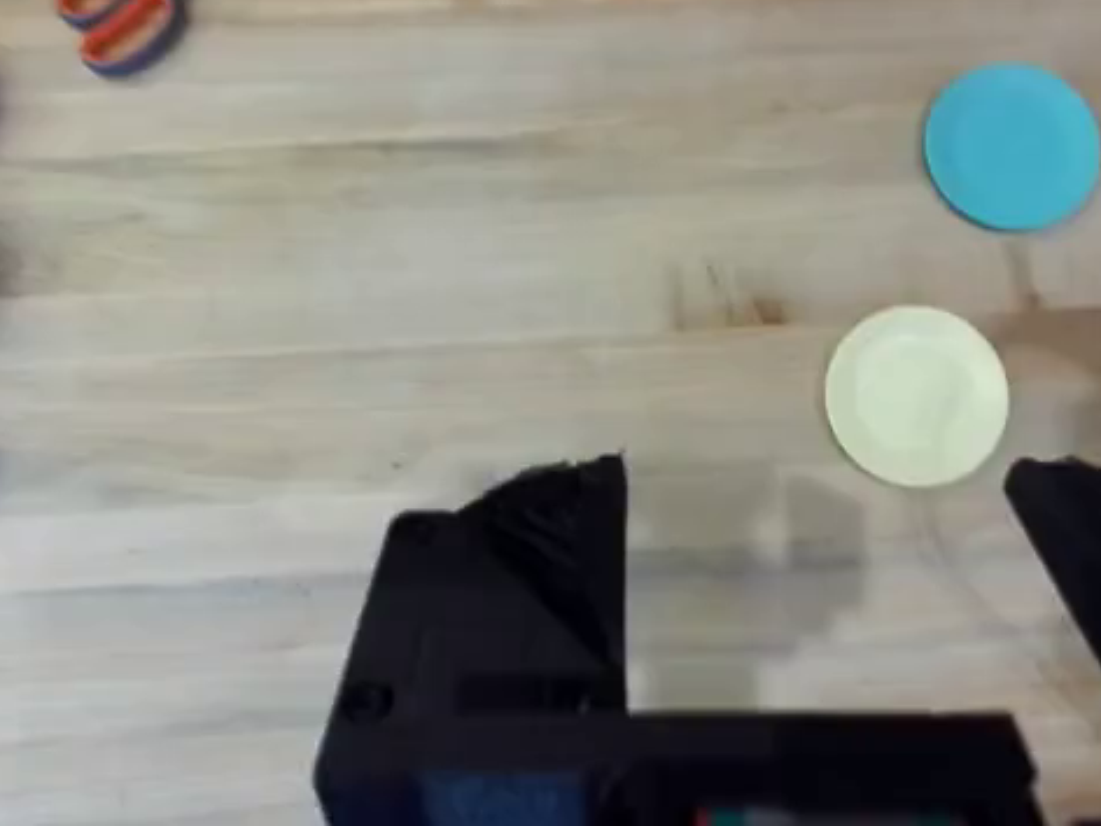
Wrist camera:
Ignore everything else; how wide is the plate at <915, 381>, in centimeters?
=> around 11.5 centimeters
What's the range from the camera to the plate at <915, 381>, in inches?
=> around 21.2 inches
